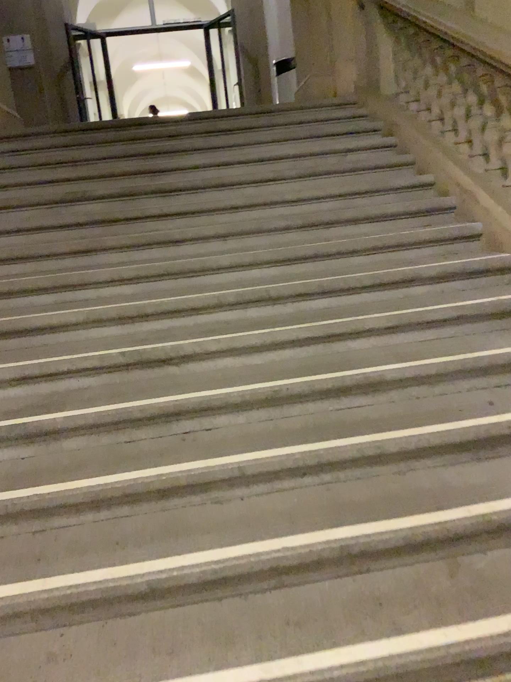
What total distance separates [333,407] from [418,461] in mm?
390

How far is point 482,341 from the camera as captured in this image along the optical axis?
253 centimetres

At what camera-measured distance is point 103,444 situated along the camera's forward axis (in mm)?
2186

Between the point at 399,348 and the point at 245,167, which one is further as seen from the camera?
the point at 245,167

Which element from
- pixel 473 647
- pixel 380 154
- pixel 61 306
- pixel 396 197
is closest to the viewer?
pixel 473 647

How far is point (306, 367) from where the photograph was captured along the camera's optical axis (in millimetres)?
2500

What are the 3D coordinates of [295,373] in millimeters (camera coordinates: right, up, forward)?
(180, -172, 2479)

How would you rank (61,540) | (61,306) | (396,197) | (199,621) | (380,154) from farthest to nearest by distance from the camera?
(380,154)
(396,197)
(61,306)
(61,540)
(199,621)

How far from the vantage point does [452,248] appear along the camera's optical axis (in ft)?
10.4

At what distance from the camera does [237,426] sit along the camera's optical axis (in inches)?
88.7

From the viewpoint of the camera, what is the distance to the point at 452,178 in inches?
141

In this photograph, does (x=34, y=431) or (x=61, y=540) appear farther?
(x=34, y=431)

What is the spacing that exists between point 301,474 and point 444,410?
0.65 meters

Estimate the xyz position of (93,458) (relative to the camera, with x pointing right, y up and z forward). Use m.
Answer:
(-0.61, -0.47, 2.13)

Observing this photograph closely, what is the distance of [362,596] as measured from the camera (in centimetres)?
172

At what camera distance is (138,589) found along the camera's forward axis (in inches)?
66.4

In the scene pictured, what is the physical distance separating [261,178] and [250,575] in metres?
2.92

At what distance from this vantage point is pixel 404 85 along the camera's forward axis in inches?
176

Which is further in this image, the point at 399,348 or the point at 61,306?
the point at 61,306

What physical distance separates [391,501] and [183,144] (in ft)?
11.7

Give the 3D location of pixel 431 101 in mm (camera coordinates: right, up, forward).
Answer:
(1245, 1634, 3990)

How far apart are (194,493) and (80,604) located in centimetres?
52

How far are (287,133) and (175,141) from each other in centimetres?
93
